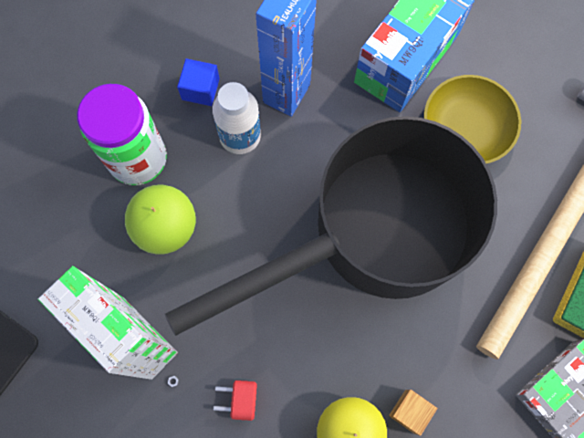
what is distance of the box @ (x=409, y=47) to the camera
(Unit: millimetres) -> About 697 millimetres
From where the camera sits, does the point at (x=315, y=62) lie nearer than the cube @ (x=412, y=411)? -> No
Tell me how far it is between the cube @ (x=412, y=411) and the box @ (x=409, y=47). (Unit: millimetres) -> About 369 millimetres
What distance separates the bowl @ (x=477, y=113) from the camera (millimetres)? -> About 759 millimetres
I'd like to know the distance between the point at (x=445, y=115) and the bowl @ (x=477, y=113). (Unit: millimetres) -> About 37 millimetres
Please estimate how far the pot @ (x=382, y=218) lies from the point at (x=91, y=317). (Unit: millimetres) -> About 334 millimetres
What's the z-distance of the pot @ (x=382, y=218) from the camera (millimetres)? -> About 726 millimetres
